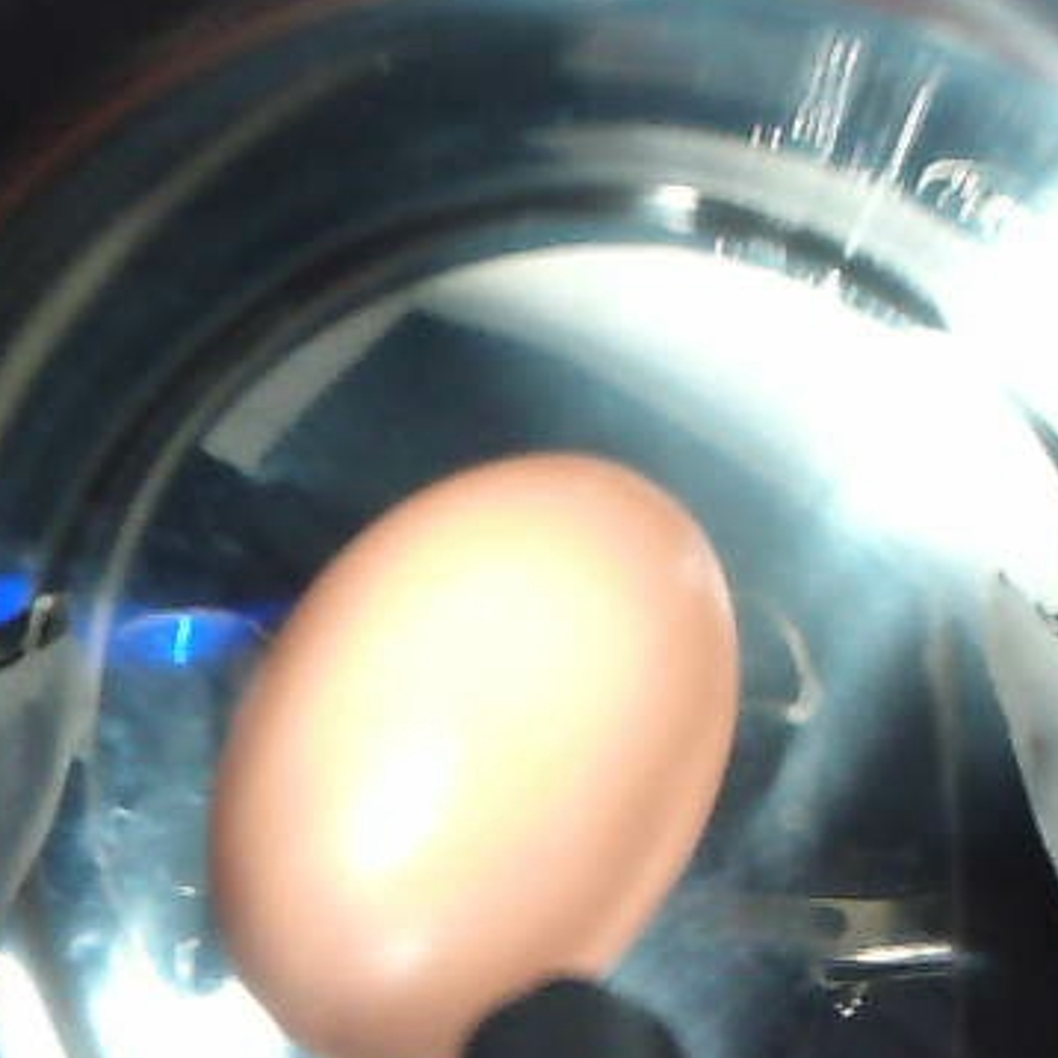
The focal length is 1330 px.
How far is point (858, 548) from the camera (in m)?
0.165
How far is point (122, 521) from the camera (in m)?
0.163
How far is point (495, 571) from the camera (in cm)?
11.1
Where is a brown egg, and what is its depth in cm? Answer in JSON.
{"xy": [471, 775], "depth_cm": 10.4}
